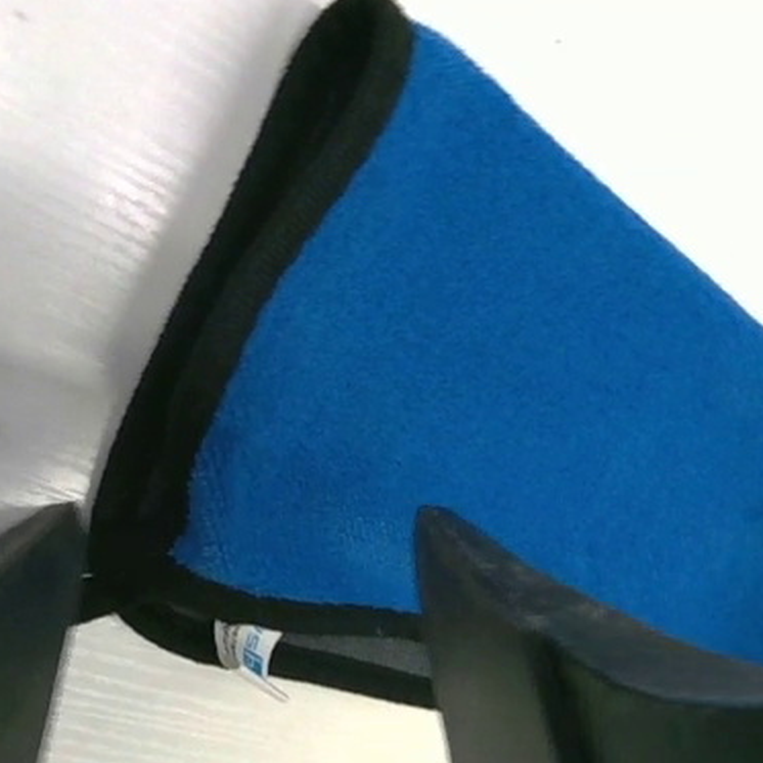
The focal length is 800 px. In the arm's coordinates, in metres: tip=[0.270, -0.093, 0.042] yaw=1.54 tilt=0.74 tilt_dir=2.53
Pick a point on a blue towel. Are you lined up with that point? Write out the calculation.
Blue towel: at (428, 313)
Where the gripper would land if it went straight down: (195, 477)
Offset right in the image ≈ 0.057 m
Offset up in the image ≈ 0.031 m
Image right, in the arm's axes = (cos(yaw), sin(yaw)) = (cos(1.54), sin(1.54)) = (0.031, 1.000)
Image up, in the arm's axes = (-sin(yaw), cos(yaw)) = (-1.000, 0.031)
Move = offset right × image right + offset up × image up = 0.057 × (0.031, 1.000) + 0.031 × (-1.000, 0.031) = (-0.029, 0.058) m
Goal = tip + move = (0.270, -0.093) + (-0.029, 0.058) = (0.241, -0.035) m
Distance to move = √((-0.029)² + 0.058²) = 0.065 m
Lined up (within 0.02 m)? 0.065 ≥ 0.02, so no
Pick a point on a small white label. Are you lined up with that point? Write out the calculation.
Small white label: at (246, 647)
Where the gripper would land if it went straight down: (195, 477)
Offset right in the image ≈ 0.012 m
Offset up in the image ≈ -0.048 m
Image right, in the arm's axes = (cos(yaw), sin(yaw)) = (cos(1.54), sin(1.54)) = (0.031, 1.000)
Image up, in the arm's axes = (-sin(yaw), cos(yaw)) = (-1.000, 0.031)
Move = offset right × image right + offset up × image up = 0.012 × (0.031, 1.000) + (-0.048) × (-1.000, 0.031) = (0.048, 0.011) m
Goal = tip + move = (0.270, -0.093) + (0.048, 0.011) = (0.318, -0.082) m
Distance to move = √(0.048² + 0.011²) = 0.049 m
Lined up (within 0.02 m)? 0.049 ≥ 0.02, so no
